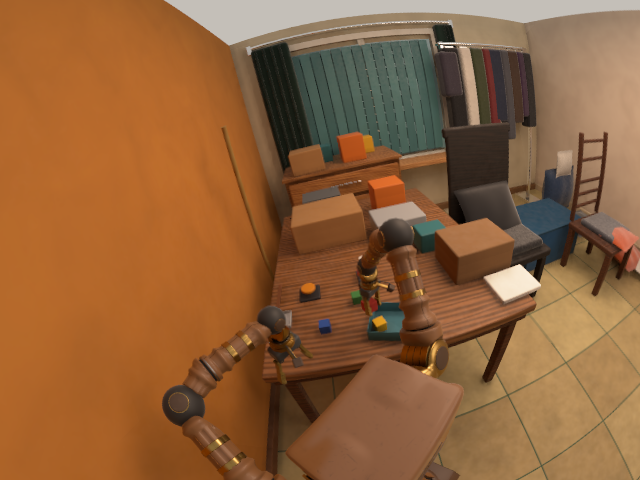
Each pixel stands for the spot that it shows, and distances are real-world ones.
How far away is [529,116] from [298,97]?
3043 millimetres

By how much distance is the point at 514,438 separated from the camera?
94.2cm

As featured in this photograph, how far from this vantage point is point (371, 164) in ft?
8.227

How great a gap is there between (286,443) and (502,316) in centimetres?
143.3

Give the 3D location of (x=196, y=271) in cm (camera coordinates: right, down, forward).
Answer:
(-57.8, 14.7, 115.6)

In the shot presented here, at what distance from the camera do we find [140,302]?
72.7 centimetres

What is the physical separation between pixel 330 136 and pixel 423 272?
2.162 metres

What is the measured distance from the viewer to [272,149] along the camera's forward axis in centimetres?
306.0

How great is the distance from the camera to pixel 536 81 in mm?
2540

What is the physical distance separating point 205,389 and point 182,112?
4.579ft

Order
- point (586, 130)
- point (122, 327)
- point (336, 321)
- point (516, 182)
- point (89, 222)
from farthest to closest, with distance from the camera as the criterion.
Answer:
point (516, 182) → point (586, 130) → point (336, 321) → point (122, 327) → point (89, 222)

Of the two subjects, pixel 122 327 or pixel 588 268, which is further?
pixel 588 268

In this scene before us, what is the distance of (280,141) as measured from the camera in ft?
9.450

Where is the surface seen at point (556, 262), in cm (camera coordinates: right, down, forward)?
(241.7, 23.0, 197.6)

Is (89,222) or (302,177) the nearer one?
(89,222)

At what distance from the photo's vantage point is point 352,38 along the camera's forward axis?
2414 millimetres

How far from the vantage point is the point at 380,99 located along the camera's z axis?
2.775 metres

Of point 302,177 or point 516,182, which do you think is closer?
point 302,177

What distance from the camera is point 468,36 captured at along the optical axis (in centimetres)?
238.2

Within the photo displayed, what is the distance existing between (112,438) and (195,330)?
2.040 feet

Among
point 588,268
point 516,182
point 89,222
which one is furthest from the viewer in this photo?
point 516,182

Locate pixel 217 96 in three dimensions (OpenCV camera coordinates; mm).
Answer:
(-837, -1172, 1860)

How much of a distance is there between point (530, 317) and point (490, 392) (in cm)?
77.8
